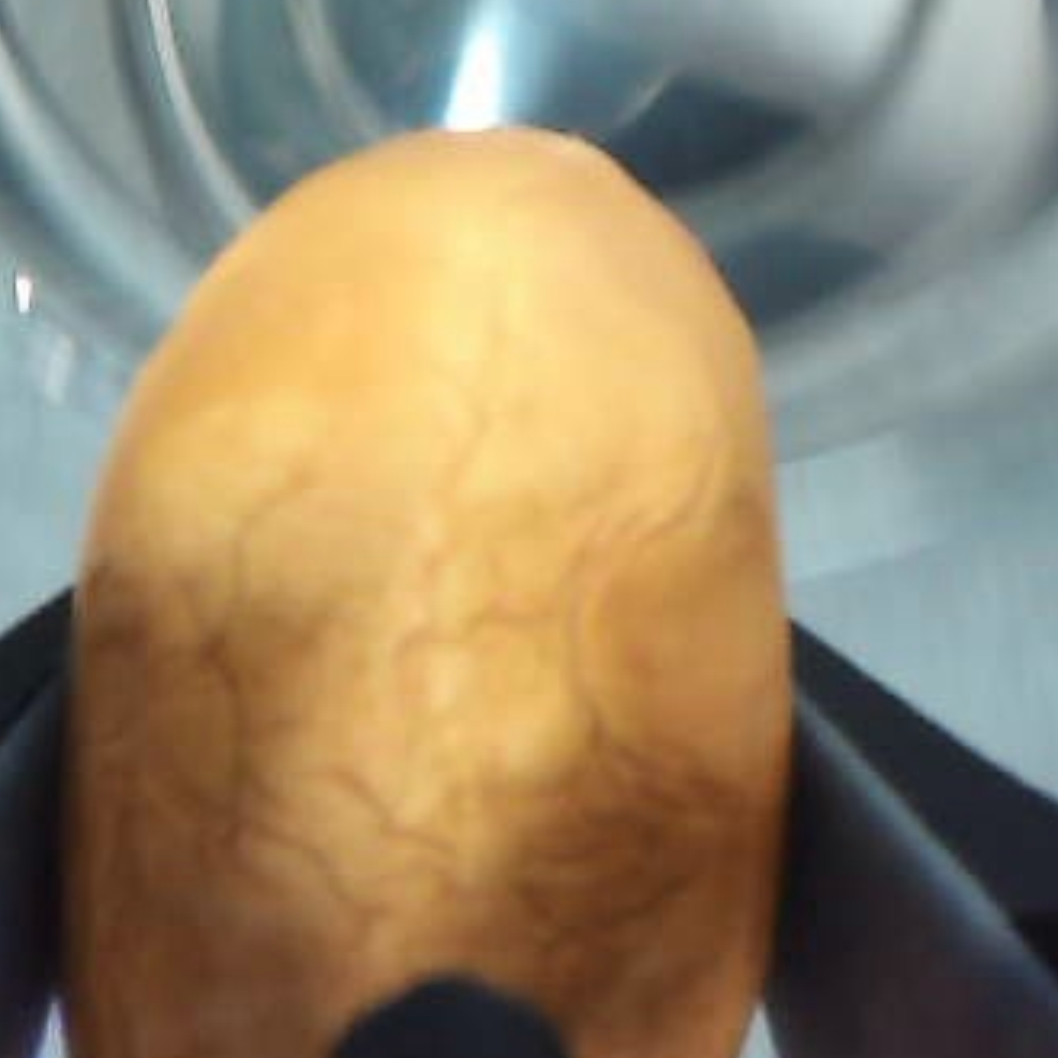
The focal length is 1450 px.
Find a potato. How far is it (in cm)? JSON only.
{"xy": [429, 702], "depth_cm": 8.1}
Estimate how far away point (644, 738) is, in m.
0.08
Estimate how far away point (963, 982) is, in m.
0.08
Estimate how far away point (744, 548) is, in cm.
9.4
